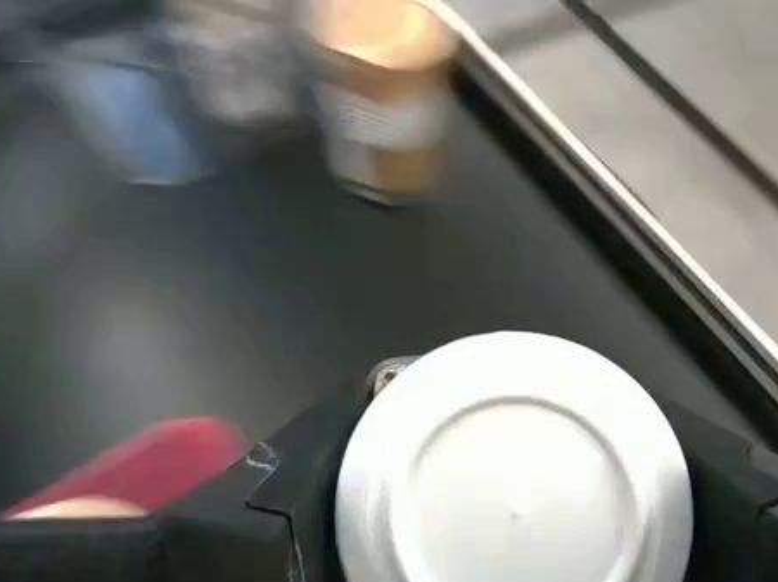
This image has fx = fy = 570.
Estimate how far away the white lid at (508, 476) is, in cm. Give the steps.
Actual span ≈ 4.5 cm
Edge pixels: (339, 476), (687, 476)
Span in pixels = 687 − 339 = 348 px
Distance from the camera = focal length × actual span / span in pixels = 570 × 4.5 / 348 = 7.4 cm
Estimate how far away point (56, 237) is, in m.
0.328
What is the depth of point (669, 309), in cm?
32.5
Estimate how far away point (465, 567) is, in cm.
6.9
